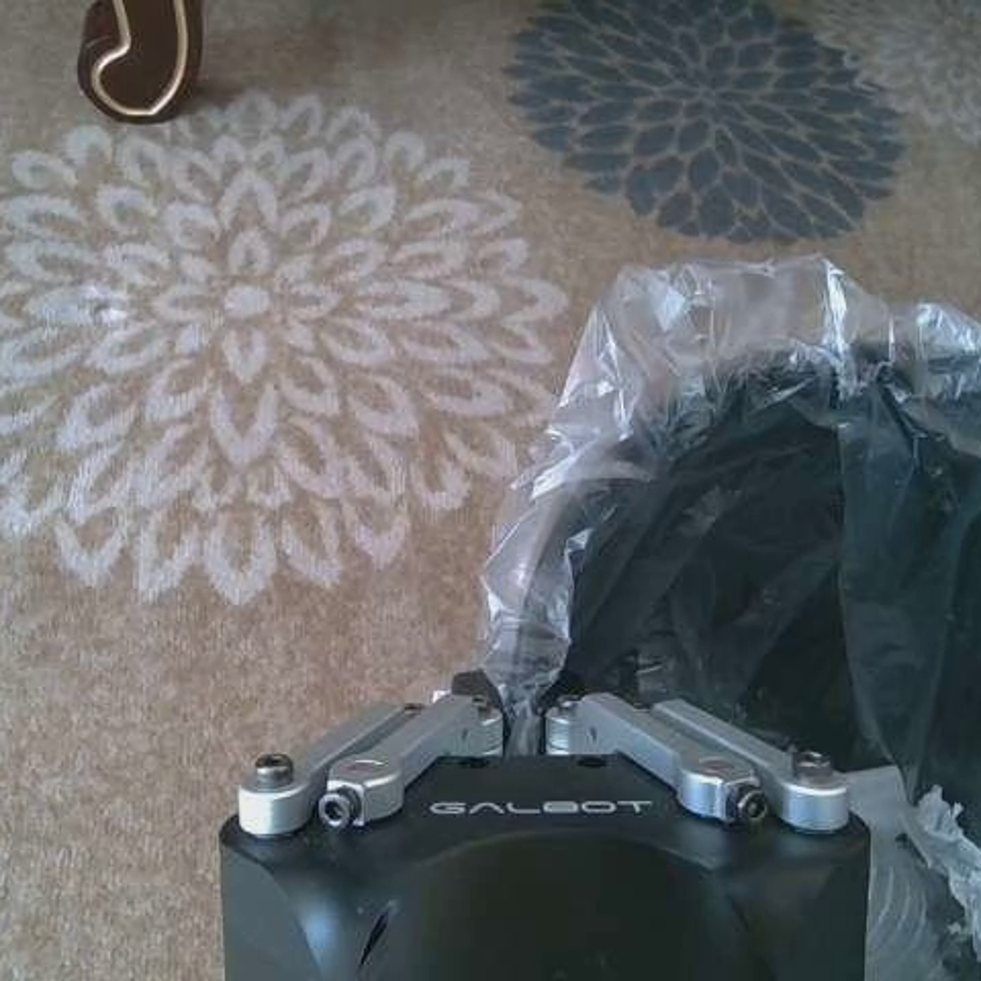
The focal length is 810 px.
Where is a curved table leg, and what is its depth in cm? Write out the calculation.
Pixel: (139, 52)
Opposite edges: (78, 61), (199, 61)
Apparent size = 199 − 78 = 121 px
Actual size ≈ 8.6 cm
Distance from the camera = focal length × actual size / apparent size = 810 × 8.6 / 121 = 57.6 cm
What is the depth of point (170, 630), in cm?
44.2
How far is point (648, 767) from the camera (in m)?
0.15
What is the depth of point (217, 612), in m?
0.45
